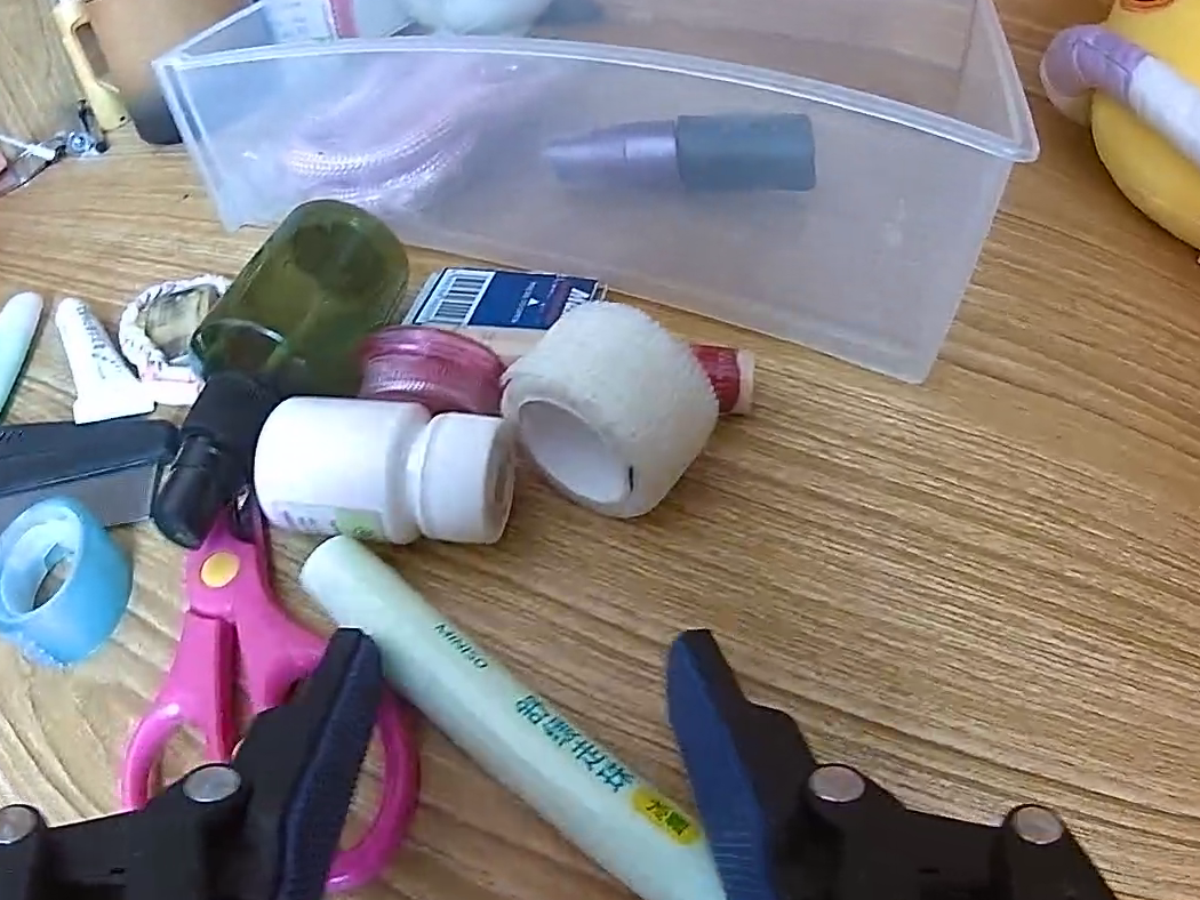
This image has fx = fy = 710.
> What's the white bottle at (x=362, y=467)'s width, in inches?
1.1 inches
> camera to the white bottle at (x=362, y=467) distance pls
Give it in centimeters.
13.1 centimeters
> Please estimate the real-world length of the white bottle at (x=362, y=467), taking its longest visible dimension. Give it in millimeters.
52 millimeters
